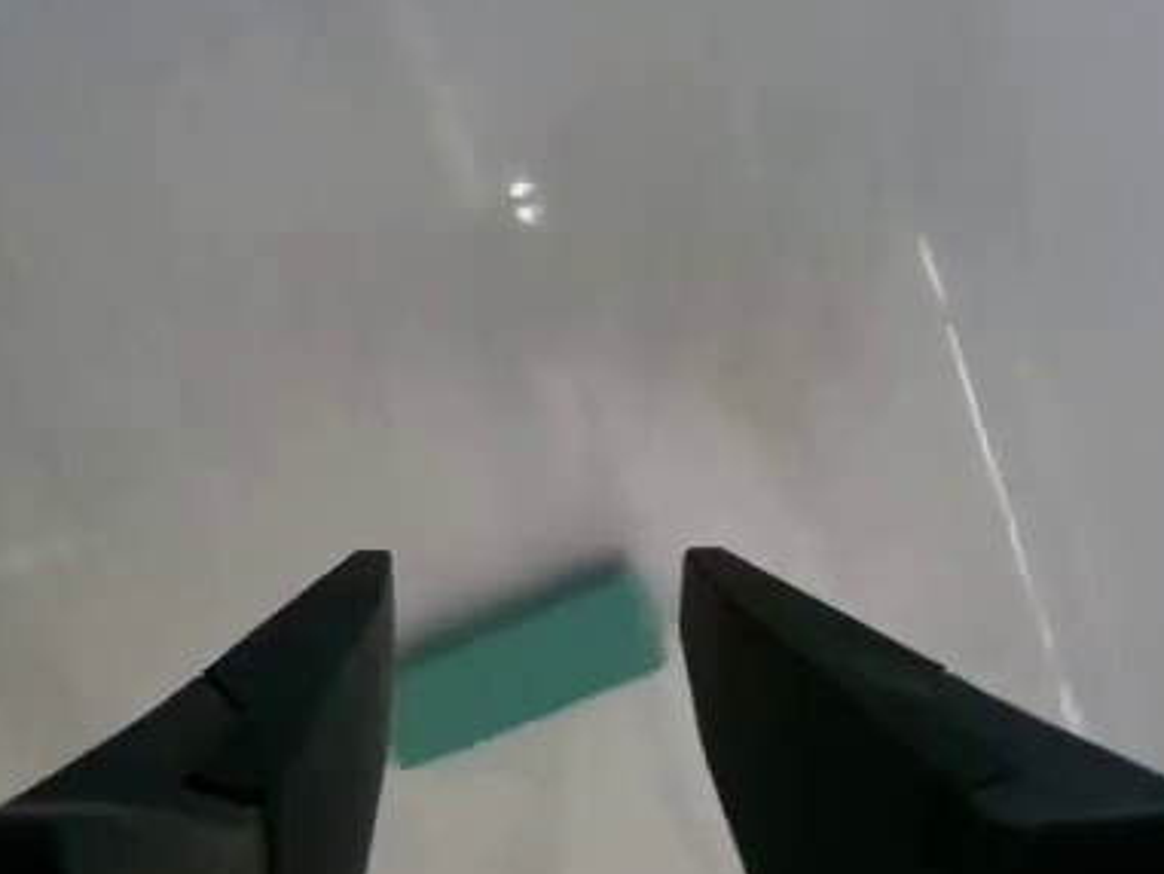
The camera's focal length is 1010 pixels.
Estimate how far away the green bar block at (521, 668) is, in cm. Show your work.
Real size ~ 3.1 cm
Endpoints: (493, 601), (541, 717)
Size in pixels = sqrt((541 - 493)**2 + (717 - 601)**2) = 126 px
Depth = focal length * real size / size in pixels = 1010 * 3.1 / 126 = 24.8 cm
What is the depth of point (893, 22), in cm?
20.9
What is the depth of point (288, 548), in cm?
26.3
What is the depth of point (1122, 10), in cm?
20.1
